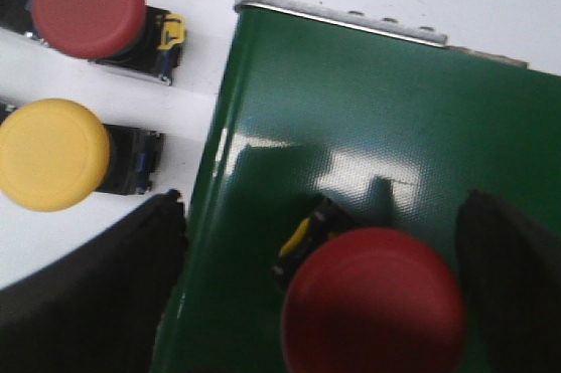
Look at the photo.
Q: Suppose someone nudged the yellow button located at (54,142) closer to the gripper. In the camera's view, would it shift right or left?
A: Right.
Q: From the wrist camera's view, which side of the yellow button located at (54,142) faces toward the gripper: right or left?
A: Right.
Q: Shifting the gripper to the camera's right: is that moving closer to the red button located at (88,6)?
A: No.
